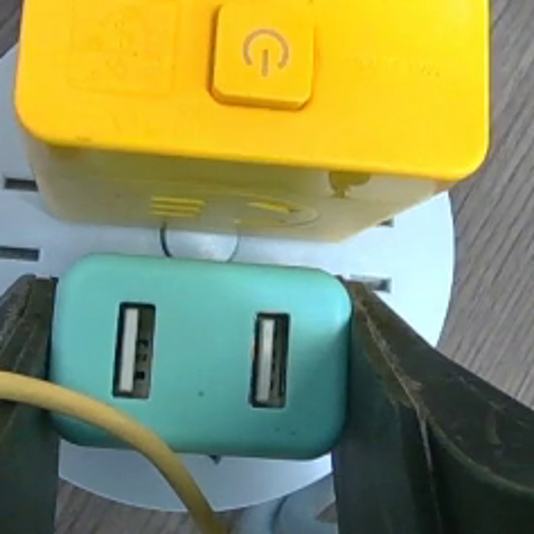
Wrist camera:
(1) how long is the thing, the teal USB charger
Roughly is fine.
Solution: approx. 4 centimetres
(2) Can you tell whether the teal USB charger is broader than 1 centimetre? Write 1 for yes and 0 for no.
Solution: 1
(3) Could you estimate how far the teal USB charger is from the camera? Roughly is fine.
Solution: approx. 12 centimetres
